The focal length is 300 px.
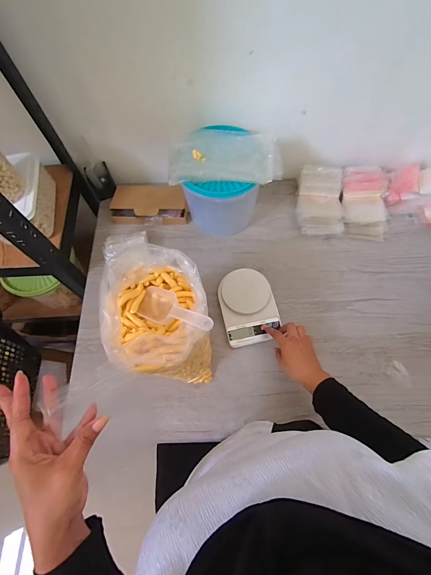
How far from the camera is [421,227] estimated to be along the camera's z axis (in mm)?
816

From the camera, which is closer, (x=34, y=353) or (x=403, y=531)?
(x=403, y=531)

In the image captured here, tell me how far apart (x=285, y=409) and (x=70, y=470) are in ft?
1.533

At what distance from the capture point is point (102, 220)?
85.5 centimetres

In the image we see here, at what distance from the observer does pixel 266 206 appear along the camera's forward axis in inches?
34.95

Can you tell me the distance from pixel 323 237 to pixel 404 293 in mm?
242

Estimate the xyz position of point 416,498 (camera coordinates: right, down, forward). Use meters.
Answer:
(0.159, 0.167, 0.233)

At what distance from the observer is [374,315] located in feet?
2.376

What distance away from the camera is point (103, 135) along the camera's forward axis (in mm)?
773

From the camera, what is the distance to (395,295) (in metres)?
0.740

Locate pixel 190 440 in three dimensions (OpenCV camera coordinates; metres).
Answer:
(-0.053, 0.325, 0.638)

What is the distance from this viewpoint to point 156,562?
0.242 m

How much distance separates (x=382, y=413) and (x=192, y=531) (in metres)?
0.557

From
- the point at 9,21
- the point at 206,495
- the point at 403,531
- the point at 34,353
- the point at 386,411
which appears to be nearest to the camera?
the point at 403,531

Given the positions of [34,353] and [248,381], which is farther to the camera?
[34,353]

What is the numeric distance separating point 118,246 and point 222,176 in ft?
1.047

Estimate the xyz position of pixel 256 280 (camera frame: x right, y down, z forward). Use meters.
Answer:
(0.099, -0.017, 0.726)

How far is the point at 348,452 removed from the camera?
0.278 meters

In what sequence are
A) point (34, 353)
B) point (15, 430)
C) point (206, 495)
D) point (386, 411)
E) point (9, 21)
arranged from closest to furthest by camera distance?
point (206, 495) < point (15, 430) < point (9, 21) < point (386, 411) < point (34, 353)

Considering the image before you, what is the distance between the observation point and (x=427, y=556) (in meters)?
0.187

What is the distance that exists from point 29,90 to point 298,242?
0.697 m

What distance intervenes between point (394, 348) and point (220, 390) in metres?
0.417

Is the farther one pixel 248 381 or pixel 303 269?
pixel 303 269
